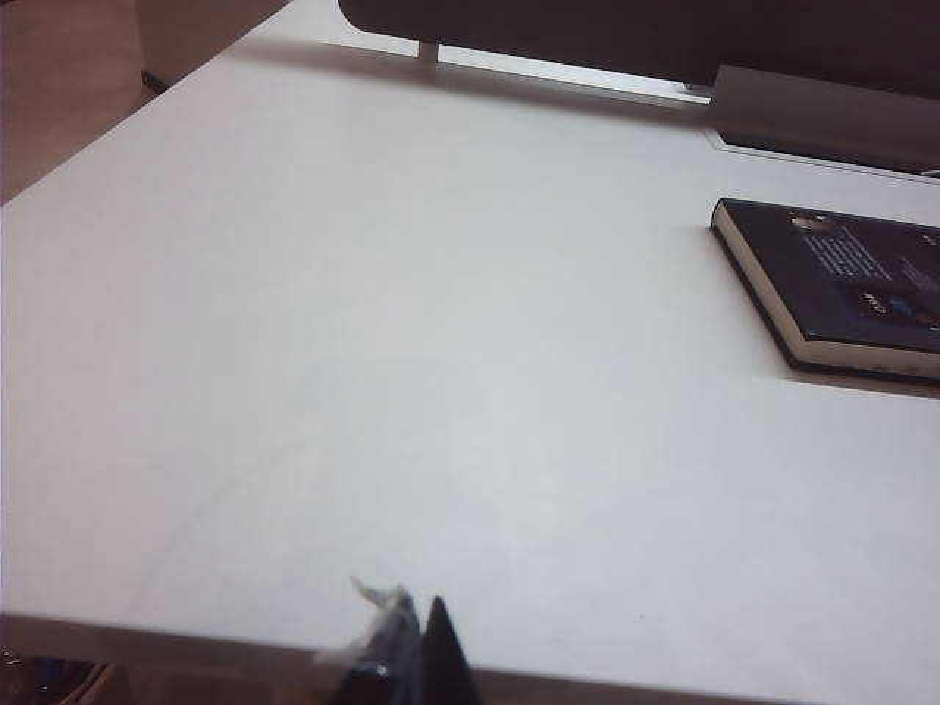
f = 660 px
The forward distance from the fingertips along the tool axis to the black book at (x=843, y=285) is 12.4 inches.
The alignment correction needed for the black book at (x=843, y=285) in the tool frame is 8.9 inches right and 3.2 inches down.
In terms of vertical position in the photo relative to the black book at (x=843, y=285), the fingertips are further down.
